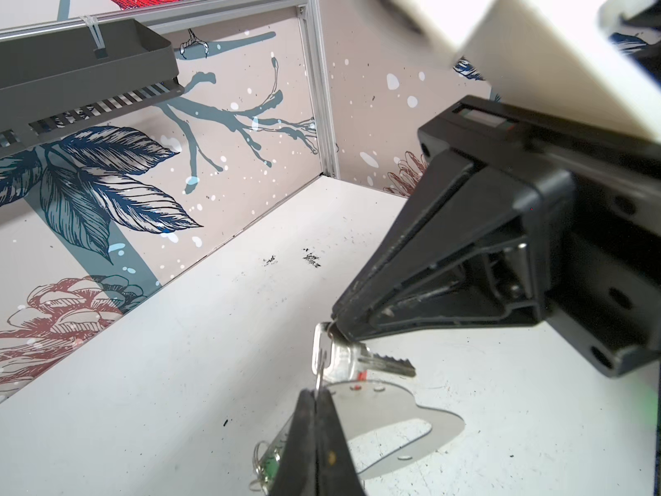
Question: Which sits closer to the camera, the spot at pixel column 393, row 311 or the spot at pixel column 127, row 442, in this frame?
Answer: The spot at pixel column 393, row 311

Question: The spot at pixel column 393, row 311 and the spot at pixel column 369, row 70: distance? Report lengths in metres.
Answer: ~0.668 m

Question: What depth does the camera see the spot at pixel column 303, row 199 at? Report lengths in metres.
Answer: ~0.768 m

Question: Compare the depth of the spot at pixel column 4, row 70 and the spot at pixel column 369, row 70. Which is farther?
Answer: The spot at pixel column 369, row 70

